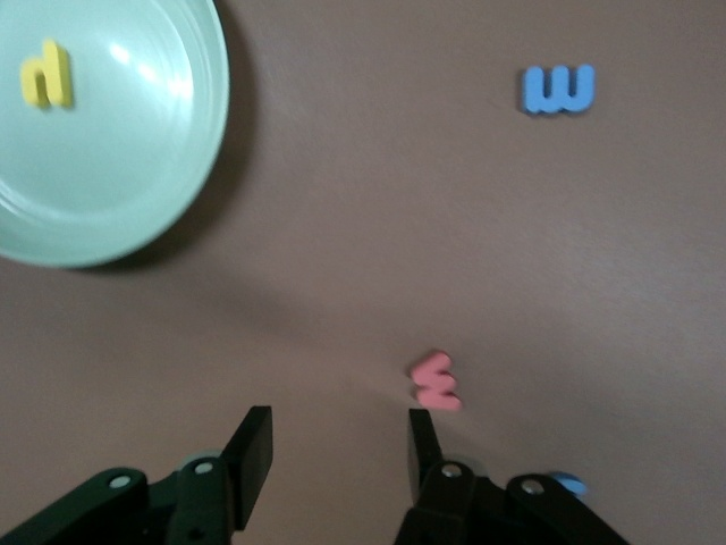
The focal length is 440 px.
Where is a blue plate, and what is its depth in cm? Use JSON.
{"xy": [99, 173], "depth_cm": 25.6}
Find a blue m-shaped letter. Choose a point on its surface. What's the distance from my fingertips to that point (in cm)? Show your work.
Where the fingertips would meet: pixel (338, 443), depth ≈ 16.4 cm
Blue m-shaped letter: pixel (568, 95), depth ≈ 24.0 cm
Forward = object depth − fingertip depth = 24.0 − 16.4 = 7.6 cm
Right of the fingertips ≈ 12.1 cm
Down from the fingertips ≈ -16.2 cm
Straight-line distance = √(forward² + right² + down²) = √(7.6² + 12.1² + (-16.2)²) = 21.6 cm
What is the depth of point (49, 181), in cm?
25.8
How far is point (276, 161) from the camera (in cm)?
25.7
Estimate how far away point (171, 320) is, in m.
0.272
